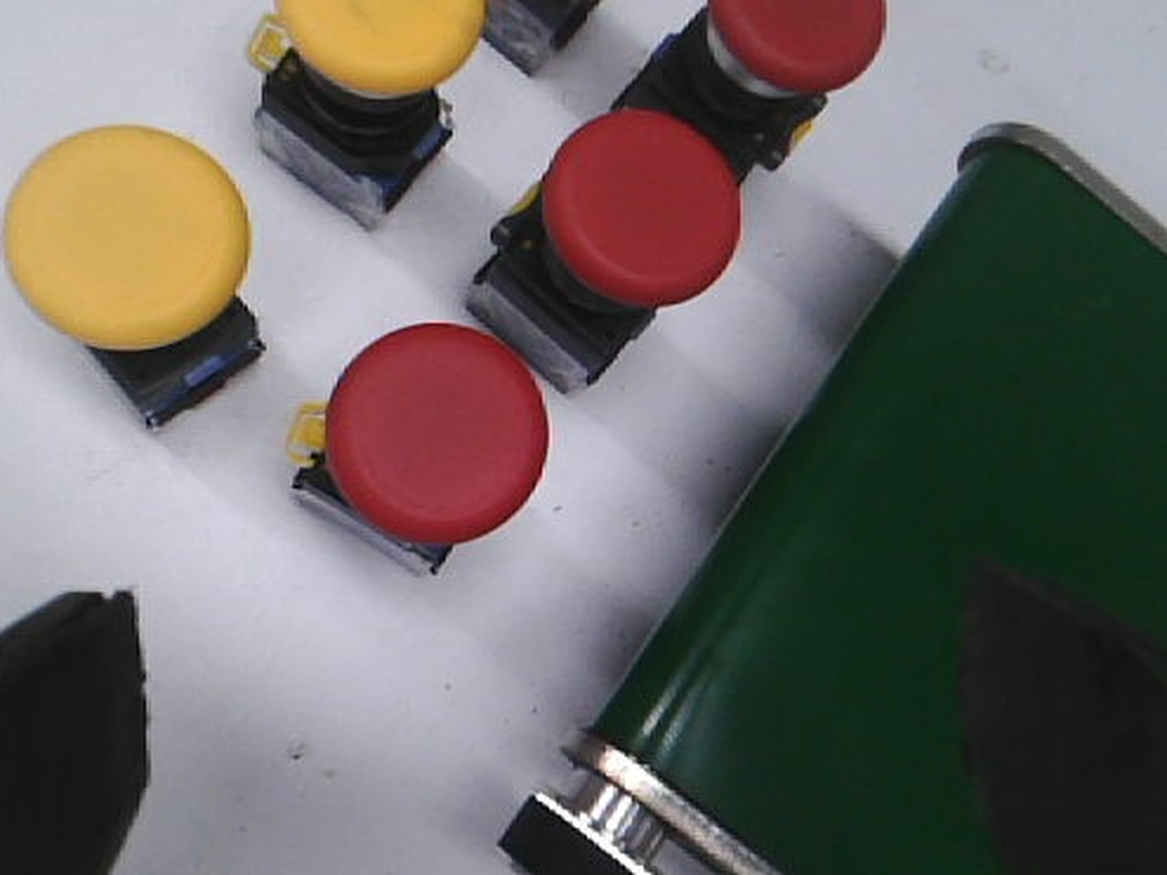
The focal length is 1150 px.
- true width of the red button near 437,425 (metres): 0.037
- estimated depth of the red button near 437,425 (metres): 0.194
